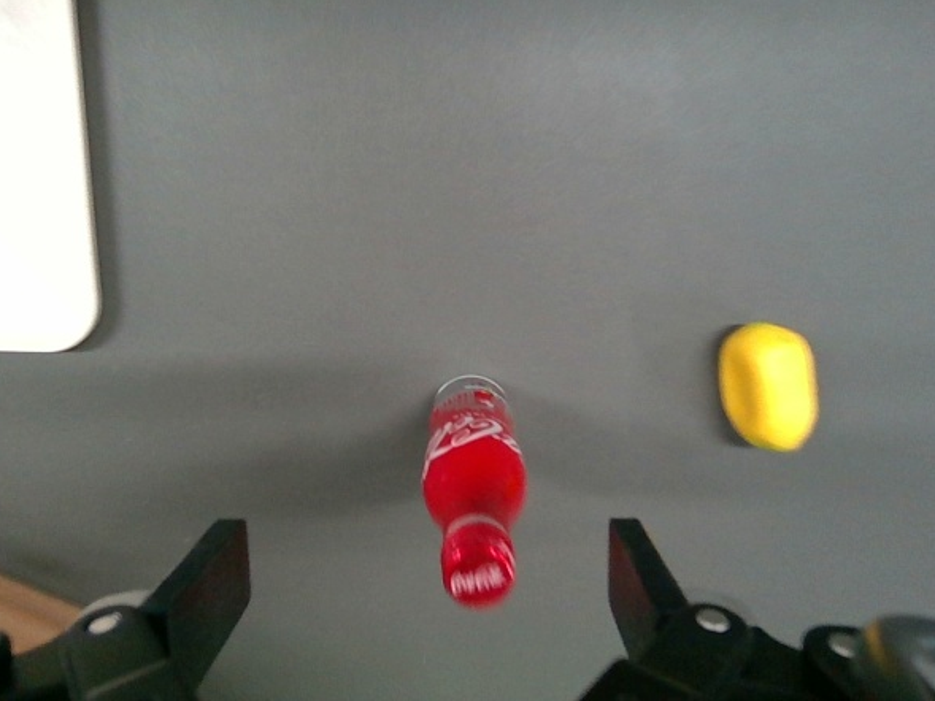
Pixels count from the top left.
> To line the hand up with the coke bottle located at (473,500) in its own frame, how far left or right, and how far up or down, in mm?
right: 15 millimeters, down: 31 millimeters
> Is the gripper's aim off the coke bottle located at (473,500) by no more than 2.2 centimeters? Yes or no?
no
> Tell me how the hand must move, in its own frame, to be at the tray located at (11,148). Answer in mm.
left: 258 millimeters, up: 129 millimeters, forward: 223 millimeters
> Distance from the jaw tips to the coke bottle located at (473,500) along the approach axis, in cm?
about 8.9 centimeters
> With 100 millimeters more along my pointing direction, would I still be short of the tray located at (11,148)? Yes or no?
yes
